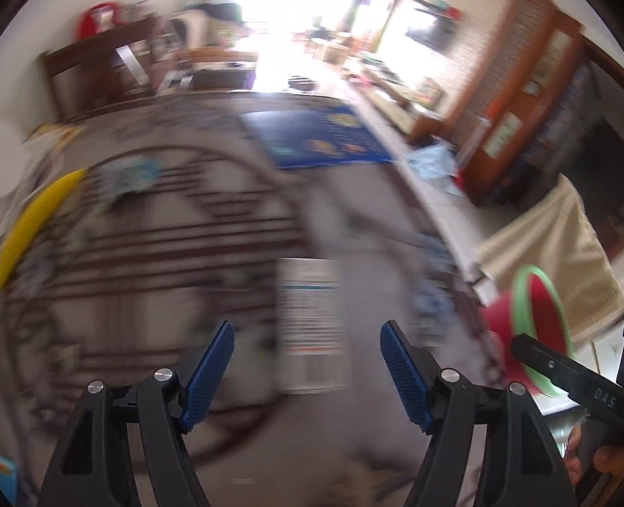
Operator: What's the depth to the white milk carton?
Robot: 7.5 in
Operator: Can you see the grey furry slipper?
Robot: no
